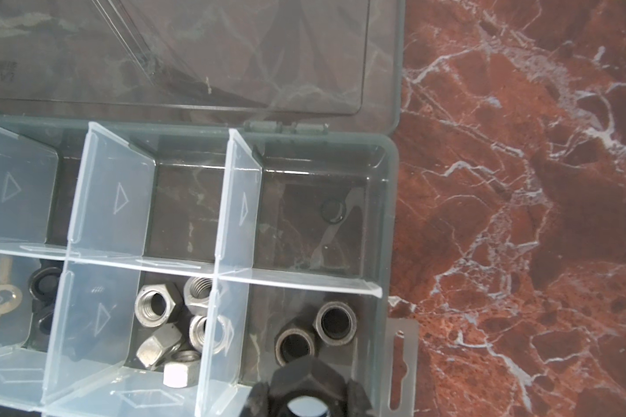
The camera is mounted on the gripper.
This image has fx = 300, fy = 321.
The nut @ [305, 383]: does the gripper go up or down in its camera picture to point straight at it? Up
